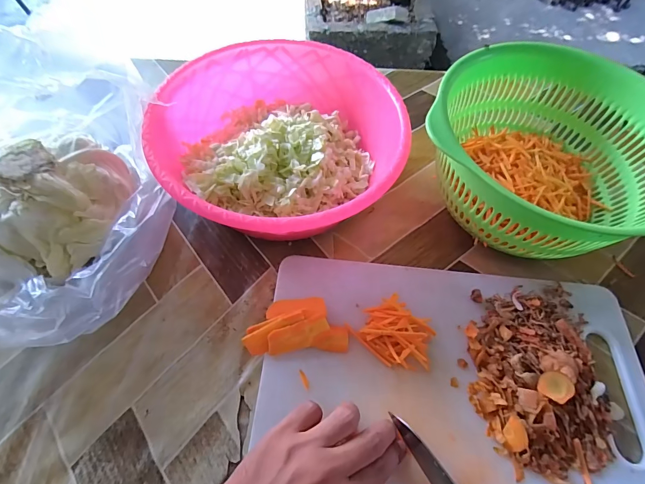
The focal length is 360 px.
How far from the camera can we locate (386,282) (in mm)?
343

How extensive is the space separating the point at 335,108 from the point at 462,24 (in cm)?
222.5

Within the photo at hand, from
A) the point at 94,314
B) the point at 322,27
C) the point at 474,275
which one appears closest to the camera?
the point at 94,314

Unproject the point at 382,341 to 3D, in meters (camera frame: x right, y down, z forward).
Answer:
(0.053, 0.087, 0.312)

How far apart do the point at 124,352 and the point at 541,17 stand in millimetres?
2802

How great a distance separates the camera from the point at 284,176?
1.125 ft

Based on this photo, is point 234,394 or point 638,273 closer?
point 234,394

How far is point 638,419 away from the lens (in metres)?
0.295

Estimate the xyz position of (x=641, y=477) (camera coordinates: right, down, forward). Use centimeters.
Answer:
(24.3, 17.9, 27.0)

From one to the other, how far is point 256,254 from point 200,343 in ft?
0.324

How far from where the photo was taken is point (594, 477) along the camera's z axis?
27.1cm

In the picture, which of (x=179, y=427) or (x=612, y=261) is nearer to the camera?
(x=179, y=427)

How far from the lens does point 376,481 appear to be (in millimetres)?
234

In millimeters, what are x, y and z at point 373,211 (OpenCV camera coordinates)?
(57, -34, 394)

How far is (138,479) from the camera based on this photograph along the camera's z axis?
260 mm

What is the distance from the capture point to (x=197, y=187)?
32.0 centimetres

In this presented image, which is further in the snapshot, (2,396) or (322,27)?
(322,27)

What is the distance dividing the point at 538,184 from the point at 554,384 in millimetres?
183

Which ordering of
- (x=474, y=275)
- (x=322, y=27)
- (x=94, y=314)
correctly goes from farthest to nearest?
(x=322, y=27)
(x=474, y=275)
(x=94, y=314)

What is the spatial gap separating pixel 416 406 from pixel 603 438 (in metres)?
0.147

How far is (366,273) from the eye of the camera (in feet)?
1.149

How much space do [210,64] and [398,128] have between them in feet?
0.694

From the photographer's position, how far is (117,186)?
330 millimetres
